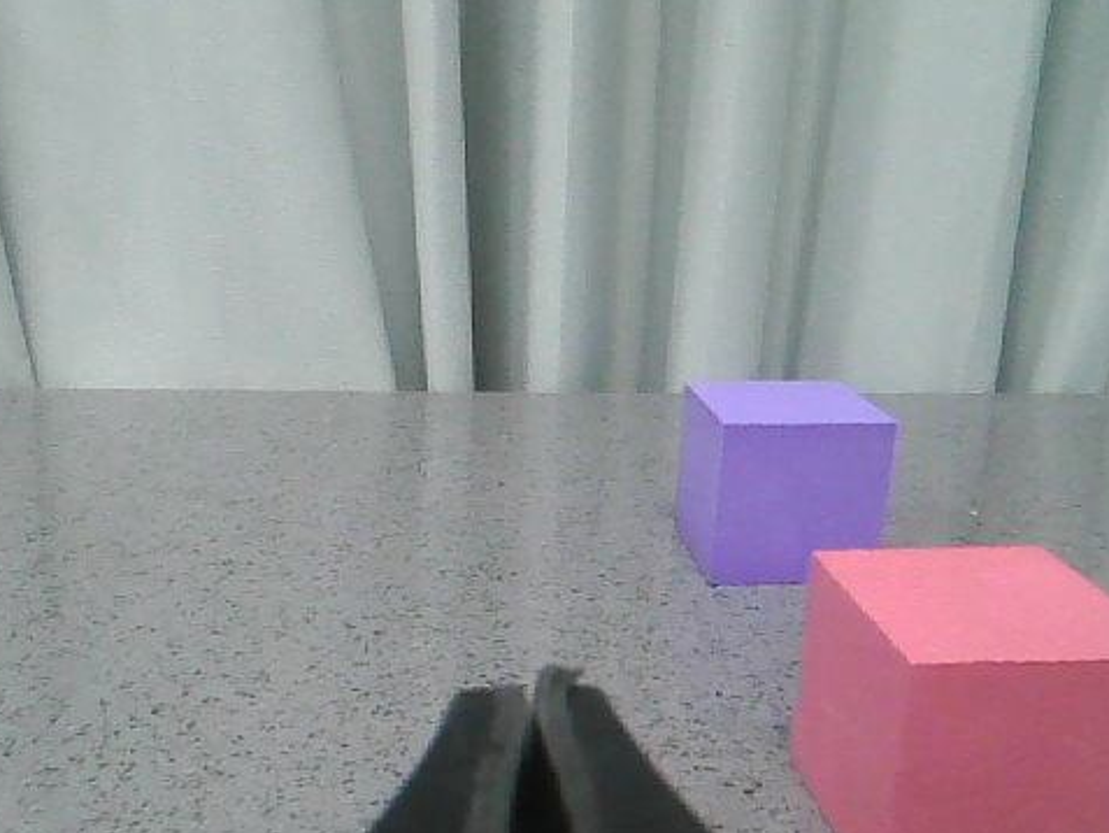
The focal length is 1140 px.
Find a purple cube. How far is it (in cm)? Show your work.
Location: (784, 461)
Endpoints: (680, 482), (889, 482)
Apparent size = 889 - 680 = 209 px
Physical size: about 7.8 cm
Distance from the camera = focal length * physical size / apparent size = 1140 * 7.8 / 209 = 42.5 cm
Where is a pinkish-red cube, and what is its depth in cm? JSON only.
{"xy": [984, 724], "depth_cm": 23.3}
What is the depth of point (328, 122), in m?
0.602
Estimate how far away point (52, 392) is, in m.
0.632
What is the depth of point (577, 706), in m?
0.113
